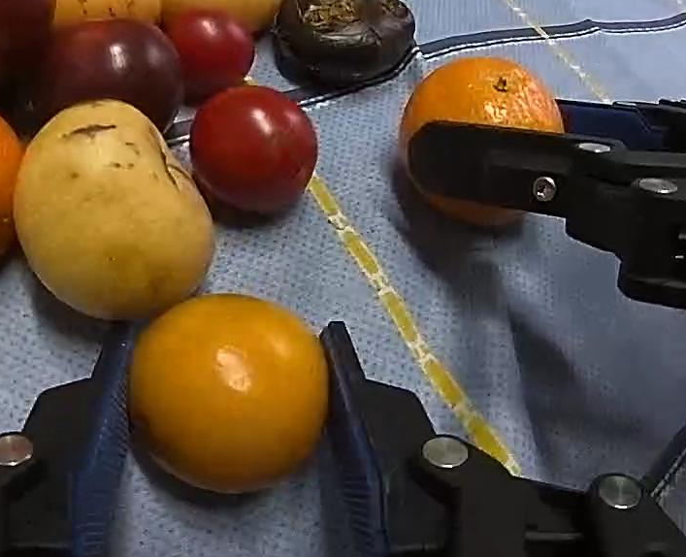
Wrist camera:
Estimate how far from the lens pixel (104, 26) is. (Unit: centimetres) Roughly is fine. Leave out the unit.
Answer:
13
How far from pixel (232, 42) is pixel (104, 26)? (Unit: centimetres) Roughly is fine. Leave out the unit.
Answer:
4
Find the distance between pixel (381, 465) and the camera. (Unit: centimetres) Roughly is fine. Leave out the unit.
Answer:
8
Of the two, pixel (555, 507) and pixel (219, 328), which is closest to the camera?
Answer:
pixel (555, 507)
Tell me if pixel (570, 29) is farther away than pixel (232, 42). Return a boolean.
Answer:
true
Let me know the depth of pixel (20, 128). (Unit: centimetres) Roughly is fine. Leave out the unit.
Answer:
13
